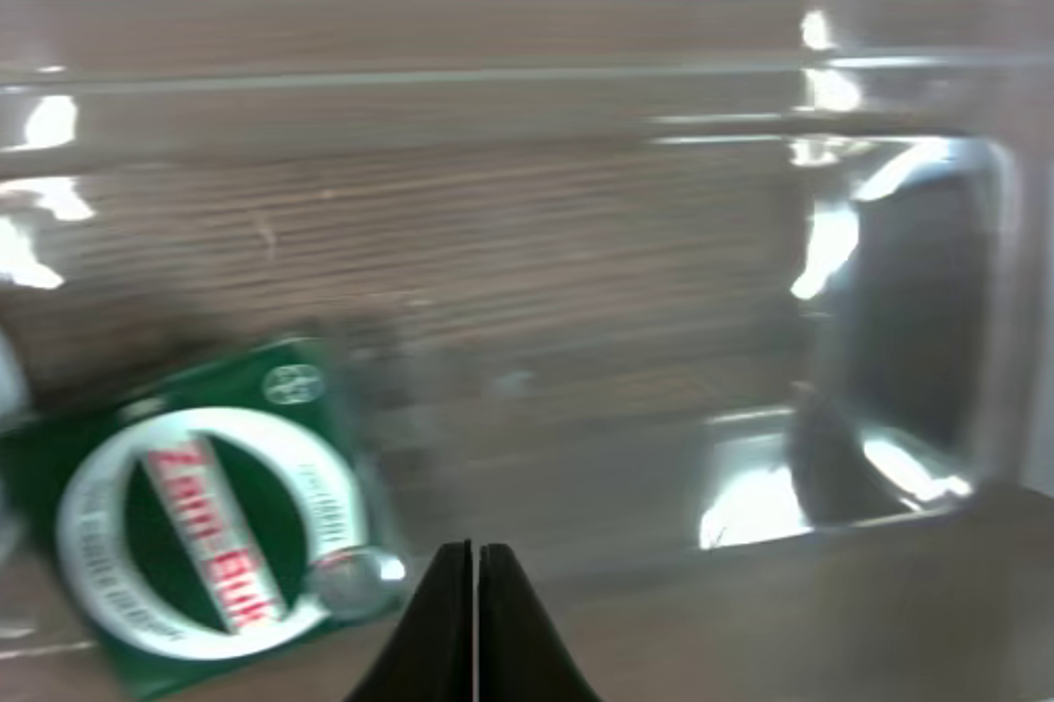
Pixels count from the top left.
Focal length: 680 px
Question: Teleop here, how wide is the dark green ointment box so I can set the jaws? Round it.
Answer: about 6 centimetres

